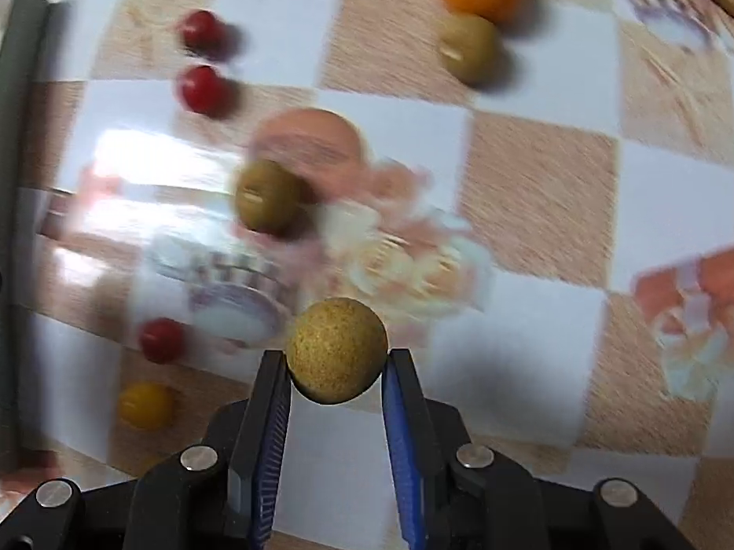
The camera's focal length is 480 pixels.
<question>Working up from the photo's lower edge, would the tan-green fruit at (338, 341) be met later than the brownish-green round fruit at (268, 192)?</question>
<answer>No.</answer>
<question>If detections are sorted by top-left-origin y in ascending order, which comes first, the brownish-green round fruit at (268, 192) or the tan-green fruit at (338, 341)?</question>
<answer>The brownish-green round fruit.</answer>
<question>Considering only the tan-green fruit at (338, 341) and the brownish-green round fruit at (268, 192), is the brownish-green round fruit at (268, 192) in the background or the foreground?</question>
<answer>The background.</answer>
